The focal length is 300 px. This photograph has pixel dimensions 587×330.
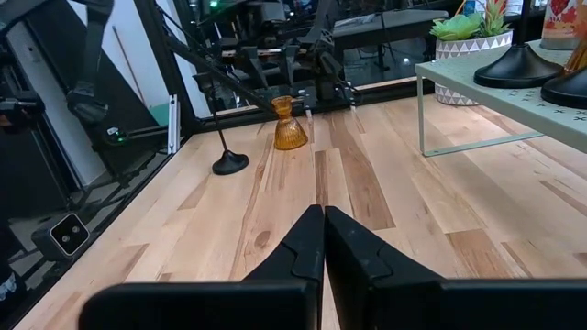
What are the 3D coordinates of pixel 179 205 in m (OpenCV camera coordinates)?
(-0.192, 0.064, 0.473)

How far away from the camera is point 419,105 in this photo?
0.431 metres

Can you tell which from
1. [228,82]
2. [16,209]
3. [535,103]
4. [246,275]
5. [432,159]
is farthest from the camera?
[16,209]

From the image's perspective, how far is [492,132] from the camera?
1.600ft

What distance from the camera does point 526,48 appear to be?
268 millimetres

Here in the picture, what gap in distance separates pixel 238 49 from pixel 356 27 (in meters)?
0.658

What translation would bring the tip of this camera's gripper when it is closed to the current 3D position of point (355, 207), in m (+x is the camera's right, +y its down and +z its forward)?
(0.060, 0.035, 0.273)

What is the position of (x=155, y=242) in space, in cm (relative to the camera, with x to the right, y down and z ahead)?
(-19.4, 10.2, 39.6)

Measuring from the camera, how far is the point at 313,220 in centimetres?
9.0

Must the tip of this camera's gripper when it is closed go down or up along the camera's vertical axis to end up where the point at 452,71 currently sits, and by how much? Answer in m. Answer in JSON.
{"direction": "up", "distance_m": 0.129}

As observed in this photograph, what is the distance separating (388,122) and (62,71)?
10.931 feet

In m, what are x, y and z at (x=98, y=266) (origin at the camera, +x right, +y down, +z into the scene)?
(-0.256, 0.127, 0.374)

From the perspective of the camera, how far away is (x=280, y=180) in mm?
483

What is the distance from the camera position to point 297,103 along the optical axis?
0.786 m

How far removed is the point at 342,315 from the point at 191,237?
0.351 metres

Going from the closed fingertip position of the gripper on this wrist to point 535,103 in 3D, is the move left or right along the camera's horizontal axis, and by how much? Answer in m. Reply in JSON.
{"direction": "right", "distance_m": 0.169}

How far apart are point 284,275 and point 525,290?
0.039 m

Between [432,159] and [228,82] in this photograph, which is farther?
[228,82]

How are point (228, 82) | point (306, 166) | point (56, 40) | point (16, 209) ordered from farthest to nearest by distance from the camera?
1. point (56, 40)
2. point (16, 209)
3. point (228, 82)
4. point (306, 166)

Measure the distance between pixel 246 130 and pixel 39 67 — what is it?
309.0 cm

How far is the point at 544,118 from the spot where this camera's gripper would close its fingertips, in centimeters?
19.0

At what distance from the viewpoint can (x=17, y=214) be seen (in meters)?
2.471

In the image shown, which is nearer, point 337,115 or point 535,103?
point 535,103

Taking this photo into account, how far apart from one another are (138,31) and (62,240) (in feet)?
12.561

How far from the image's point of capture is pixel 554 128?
0.195 metres

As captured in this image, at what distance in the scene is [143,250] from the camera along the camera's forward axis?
0.385 meters

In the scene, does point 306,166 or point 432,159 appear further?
point 306,166
